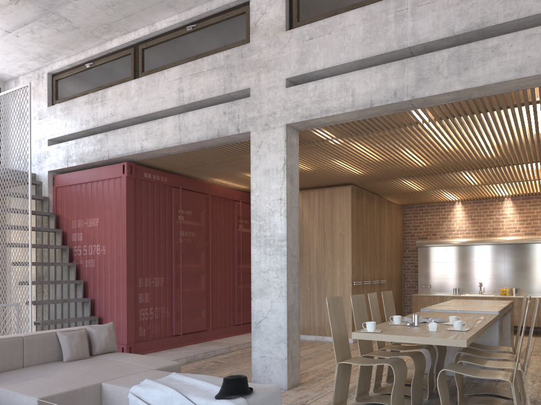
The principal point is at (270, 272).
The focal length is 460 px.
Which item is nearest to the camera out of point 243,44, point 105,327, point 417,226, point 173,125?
point 105,327

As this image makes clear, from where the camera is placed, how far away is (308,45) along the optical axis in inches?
216

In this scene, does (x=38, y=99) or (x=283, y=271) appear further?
(x=38, y=99)

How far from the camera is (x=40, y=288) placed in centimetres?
832

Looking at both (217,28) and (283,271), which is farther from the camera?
(217,28)

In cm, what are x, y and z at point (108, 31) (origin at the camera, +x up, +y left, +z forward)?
(367, 247, 706)

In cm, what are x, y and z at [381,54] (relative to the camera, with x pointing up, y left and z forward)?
(237, -121, 504)

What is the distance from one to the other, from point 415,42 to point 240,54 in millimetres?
2274

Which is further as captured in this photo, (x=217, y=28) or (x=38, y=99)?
(x=38, y=99)

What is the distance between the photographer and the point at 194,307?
28.4 ft

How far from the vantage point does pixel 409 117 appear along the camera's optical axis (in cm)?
546

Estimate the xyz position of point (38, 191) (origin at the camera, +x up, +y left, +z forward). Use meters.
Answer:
(1.46, 4.17, 8.33)

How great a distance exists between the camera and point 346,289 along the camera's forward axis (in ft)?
30.9

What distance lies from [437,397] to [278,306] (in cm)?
212

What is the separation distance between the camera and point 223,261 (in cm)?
946

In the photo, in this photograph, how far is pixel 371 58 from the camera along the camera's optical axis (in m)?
5.13

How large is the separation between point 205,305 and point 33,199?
3.58m

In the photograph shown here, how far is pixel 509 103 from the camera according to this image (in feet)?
16.4

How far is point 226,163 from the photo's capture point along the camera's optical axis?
7.67 meters

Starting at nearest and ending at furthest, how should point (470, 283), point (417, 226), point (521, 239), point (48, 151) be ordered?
1. point (48, 151)
2. point (521, 239)
3. point (470, 283)
4. point (417, 226)

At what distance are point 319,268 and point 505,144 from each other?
4.24 meters

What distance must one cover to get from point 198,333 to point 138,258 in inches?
79.3

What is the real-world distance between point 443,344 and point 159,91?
5316 millimetres
